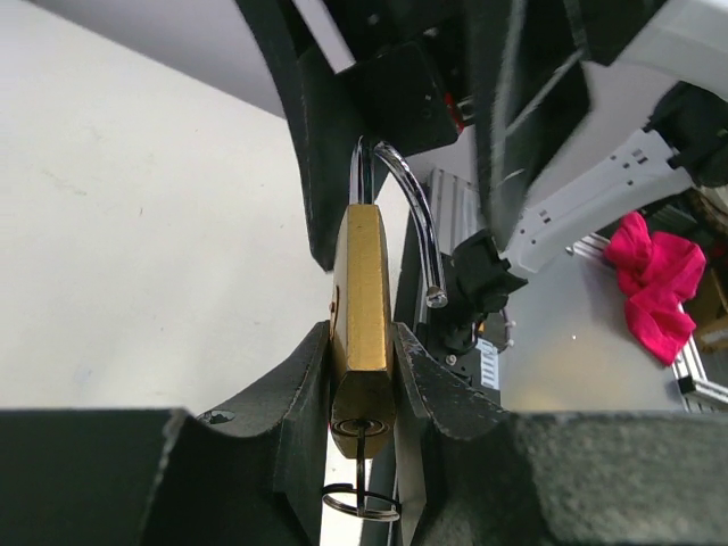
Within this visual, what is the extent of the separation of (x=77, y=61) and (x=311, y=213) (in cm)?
65.5

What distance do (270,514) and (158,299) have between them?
0.476m

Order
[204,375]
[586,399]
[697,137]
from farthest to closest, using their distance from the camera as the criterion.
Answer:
[586,399]
[204,375]
[697,137]

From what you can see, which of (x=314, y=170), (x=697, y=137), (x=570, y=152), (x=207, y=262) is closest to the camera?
(x=314, y=170)

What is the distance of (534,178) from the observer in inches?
6.38

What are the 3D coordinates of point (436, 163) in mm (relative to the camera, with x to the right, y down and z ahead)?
(129, -217, 828)

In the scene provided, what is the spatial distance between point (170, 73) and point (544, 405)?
74.8cm

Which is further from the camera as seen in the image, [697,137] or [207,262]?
[207,262]

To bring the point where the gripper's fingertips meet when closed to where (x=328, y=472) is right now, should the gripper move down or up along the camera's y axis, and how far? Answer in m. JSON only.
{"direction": "down", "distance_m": 0.183}

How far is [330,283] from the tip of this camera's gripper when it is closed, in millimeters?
447

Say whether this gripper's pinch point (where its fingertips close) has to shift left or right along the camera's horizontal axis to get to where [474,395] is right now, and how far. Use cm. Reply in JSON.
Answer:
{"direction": "right", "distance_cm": 2.3}

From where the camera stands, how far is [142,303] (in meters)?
0.479

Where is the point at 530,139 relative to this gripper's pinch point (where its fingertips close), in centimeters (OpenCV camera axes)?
(6.0, -6.7, 0.8)

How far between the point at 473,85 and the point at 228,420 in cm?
12.1

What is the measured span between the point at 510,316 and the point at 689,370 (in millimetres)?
403

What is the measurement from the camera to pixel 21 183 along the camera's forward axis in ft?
1.623

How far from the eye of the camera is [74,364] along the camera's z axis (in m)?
0.421

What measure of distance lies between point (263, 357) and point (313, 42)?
1.251ft

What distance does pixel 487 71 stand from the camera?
136 mm

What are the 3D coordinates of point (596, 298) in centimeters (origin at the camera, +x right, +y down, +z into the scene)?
(42.3, 3.4, 81.5)

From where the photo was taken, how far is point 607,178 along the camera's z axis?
44.4 cm

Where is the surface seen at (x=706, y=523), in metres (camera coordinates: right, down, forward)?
(0.022, 0.016, 0.029)

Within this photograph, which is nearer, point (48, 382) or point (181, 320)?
point (48, 382)

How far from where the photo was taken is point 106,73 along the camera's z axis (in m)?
0.632

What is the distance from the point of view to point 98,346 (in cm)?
43.8

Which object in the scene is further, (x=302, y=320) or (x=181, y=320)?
(x=302, y=320)

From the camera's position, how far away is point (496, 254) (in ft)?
1.735
